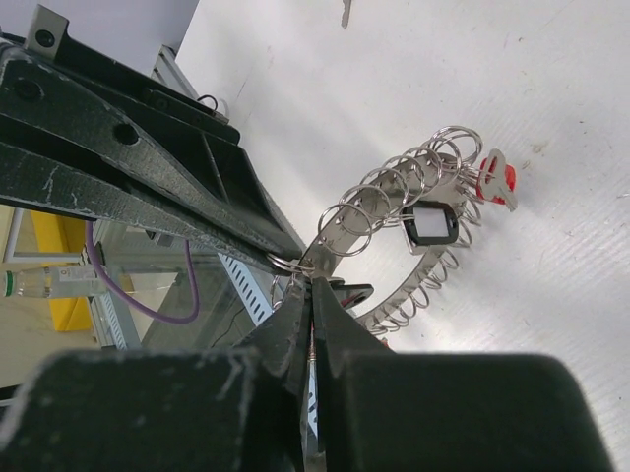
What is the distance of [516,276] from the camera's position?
268mm

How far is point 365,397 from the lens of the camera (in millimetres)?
32

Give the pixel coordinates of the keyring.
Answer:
(341, 232)

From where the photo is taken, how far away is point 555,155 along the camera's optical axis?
0.255 m

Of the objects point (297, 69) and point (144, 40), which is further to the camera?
point (144, 40)

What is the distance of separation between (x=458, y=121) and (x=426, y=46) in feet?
0.247

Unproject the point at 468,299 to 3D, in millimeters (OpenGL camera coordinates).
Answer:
(115, -46, -290)

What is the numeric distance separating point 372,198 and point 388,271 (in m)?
0.177

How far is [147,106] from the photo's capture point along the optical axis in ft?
0.528

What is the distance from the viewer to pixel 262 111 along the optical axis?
470 mm

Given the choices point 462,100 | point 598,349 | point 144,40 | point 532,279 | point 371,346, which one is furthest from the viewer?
point 144,40

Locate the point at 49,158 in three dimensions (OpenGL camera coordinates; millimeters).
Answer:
(-99, 30, -141)

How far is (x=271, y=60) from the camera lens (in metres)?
0.462

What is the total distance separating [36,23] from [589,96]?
296 mm

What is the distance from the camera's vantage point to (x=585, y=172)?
243mm

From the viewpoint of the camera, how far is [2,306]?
2.269 m

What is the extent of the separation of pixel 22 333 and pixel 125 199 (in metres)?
2.735
